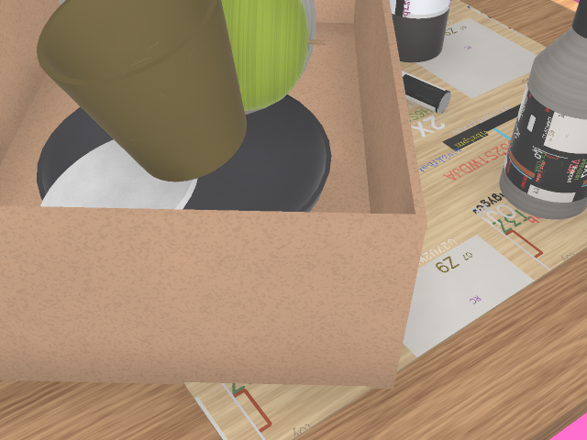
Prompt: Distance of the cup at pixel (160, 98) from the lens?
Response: 294 millimeters

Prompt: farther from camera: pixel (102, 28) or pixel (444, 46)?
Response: Pixel (444, 46)

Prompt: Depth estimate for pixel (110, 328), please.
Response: 325 millimeters

